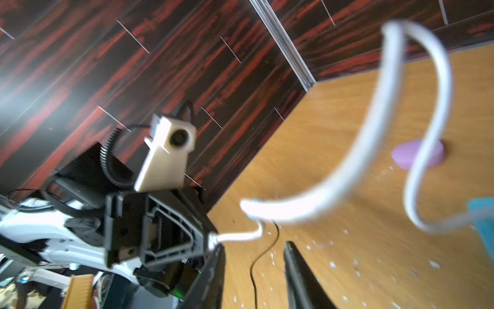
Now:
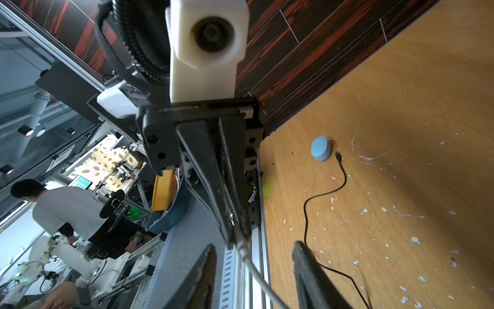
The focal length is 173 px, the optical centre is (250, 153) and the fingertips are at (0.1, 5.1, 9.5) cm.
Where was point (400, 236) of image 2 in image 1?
[323, 266]
